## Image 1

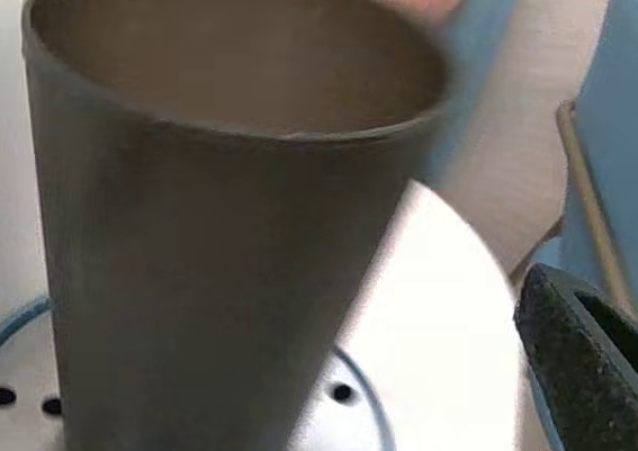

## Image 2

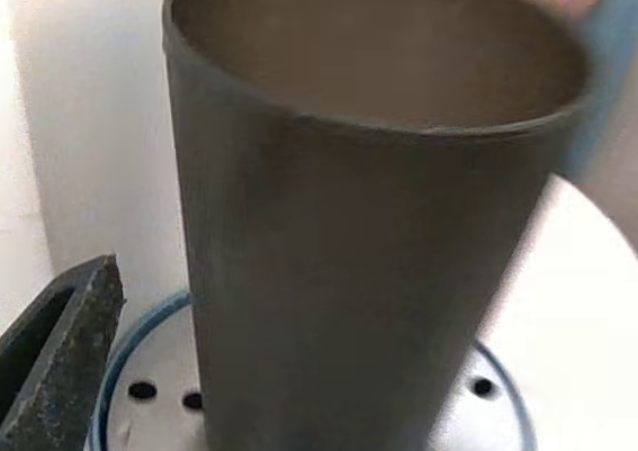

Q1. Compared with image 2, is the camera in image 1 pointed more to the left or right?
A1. Right.

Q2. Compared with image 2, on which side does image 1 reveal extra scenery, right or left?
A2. Right.

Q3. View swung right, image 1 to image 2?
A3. No.

